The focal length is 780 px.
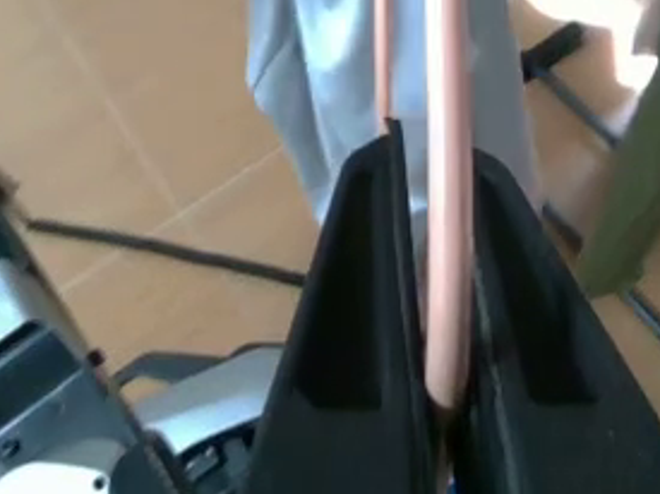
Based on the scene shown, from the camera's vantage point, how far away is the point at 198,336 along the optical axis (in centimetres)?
115.6

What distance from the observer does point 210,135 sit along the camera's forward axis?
4.218 ft

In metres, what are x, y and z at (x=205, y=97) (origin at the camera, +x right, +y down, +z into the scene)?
(-0.210, -0.253, 1.316)

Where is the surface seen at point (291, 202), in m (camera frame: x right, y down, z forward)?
(-0.060, -0.069, 1.215)

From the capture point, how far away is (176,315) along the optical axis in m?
1.17

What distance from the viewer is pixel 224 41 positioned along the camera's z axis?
1.35m

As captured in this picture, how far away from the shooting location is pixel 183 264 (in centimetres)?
120.1

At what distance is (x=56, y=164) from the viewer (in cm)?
132.8

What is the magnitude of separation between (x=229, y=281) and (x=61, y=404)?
2.349 ft

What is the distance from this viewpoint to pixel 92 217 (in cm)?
127.4

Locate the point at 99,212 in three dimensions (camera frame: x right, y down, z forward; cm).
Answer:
(-37.0, -5.7, 127.5)

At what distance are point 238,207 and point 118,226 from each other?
0.20m

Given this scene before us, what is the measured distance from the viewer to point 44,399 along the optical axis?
46.4cm

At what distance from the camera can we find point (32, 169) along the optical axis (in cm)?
133.4

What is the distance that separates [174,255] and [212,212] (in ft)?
0.29
